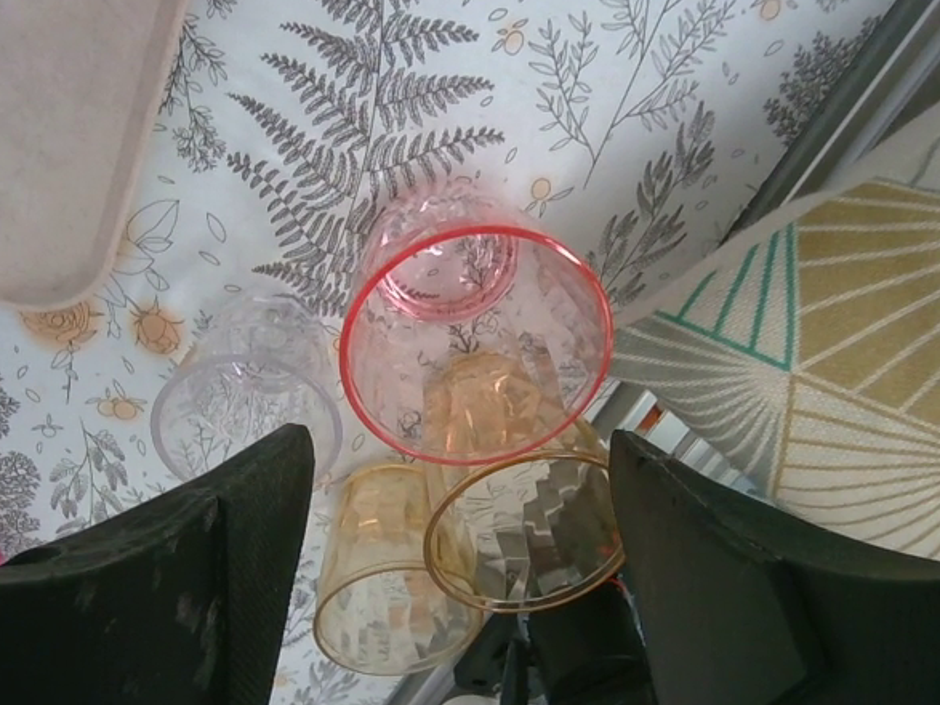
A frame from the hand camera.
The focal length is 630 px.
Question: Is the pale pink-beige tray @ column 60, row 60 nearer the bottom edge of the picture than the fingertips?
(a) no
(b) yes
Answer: (a)

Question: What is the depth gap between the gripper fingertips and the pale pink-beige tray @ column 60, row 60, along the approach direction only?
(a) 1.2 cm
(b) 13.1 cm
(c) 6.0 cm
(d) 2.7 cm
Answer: (b)

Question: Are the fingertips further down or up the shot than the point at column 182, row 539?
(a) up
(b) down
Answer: (a)

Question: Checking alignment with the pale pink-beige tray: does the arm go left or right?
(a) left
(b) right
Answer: (a)

